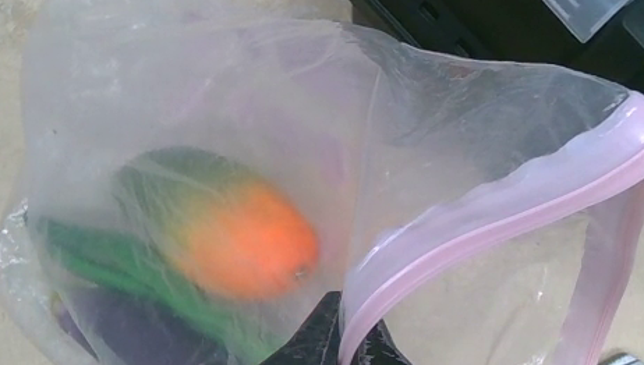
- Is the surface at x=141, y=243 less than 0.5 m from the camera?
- yes
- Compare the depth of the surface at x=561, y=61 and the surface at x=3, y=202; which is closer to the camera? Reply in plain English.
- the surface at x=561, y=61
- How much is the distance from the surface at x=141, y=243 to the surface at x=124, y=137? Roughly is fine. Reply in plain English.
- Somewhere around 0.07 m.
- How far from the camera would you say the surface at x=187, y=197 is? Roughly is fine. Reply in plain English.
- Its depth is about 0.34 m.
